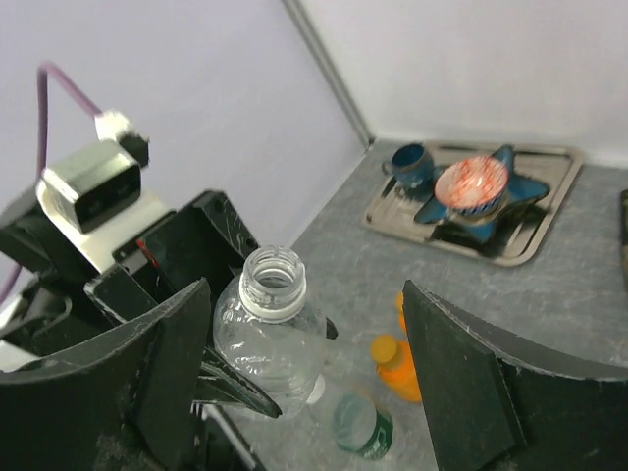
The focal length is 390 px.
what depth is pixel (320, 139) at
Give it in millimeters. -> Around 968 mm.
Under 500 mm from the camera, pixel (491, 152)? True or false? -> False.
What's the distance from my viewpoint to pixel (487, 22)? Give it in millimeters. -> Around 591 mm.
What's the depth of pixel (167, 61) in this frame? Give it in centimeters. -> Around 70.7 cm.
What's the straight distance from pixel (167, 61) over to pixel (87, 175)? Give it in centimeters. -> Around 60.9 cm.
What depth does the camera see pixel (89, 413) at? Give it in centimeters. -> Around 6.7 cm.
